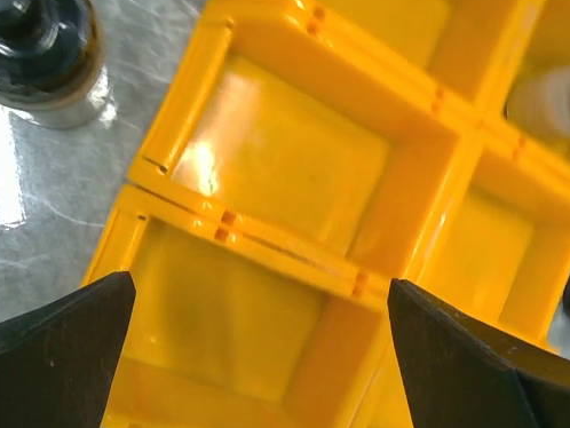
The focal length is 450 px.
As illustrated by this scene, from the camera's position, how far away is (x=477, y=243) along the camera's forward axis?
0.384 m

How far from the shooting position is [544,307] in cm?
36.5

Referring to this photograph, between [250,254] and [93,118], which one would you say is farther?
[93,118]

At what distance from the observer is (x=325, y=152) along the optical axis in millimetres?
333

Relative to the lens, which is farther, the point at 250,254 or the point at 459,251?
the point at 459,251

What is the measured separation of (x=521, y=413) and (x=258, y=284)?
26.3 centimetres

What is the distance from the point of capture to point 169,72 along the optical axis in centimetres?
29.7

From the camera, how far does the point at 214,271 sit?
31.3 cm

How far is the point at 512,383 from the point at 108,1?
30.4cm

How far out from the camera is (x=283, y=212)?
326mm

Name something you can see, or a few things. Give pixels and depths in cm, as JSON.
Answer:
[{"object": "black-lidded jar", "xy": [22, 30], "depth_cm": 15.8}, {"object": "yellow tray", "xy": [291, 173], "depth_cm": 32.6}]

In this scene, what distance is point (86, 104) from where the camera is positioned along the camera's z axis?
0.834 ft

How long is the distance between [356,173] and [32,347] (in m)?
0.281

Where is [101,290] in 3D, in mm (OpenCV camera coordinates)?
(-52, 21, 124)

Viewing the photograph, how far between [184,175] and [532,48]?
294 mm

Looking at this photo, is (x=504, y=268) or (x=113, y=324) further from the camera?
(x=504, y=268)

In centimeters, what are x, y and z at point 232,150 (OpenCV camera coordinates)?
(-3.6, -4.4, 31.1)

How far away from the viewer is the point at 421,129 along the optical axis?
295 mm
